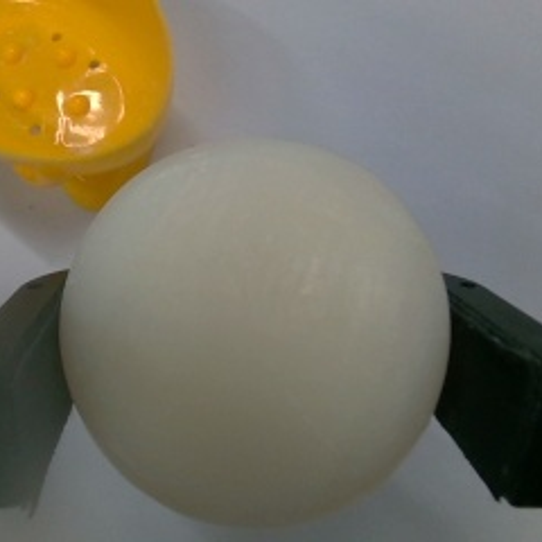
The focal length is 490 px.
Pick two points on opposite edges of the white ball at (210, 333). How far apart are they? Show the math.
Actual size ~ 5.8 cm
Edges: (62, 333), (448, 333)
Apparent size = 448 - 62 = 386 px
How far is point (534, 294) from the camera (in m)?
0.15
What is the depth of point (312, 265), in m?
0.07
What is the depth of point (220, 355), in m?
0.06
